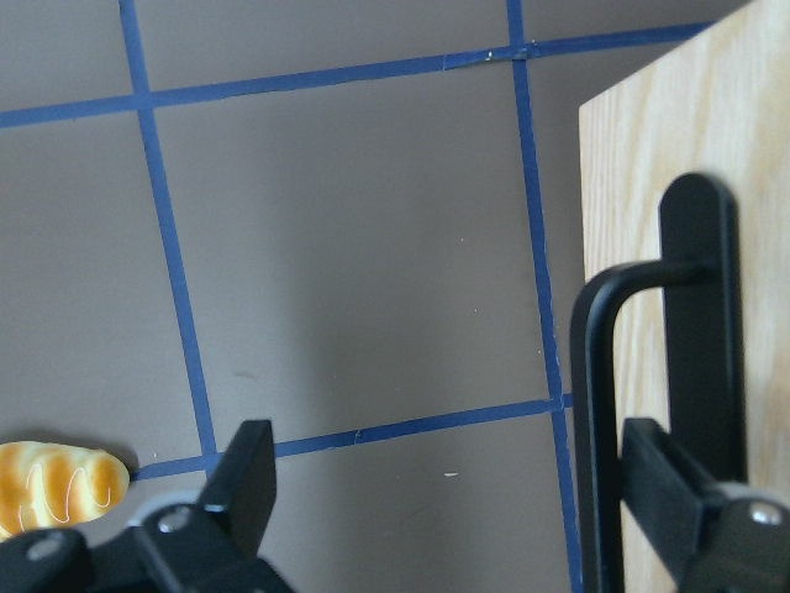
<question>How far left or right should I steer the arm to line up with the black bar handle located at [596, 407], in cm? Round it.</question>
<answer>It's 4 cm right.</answer>
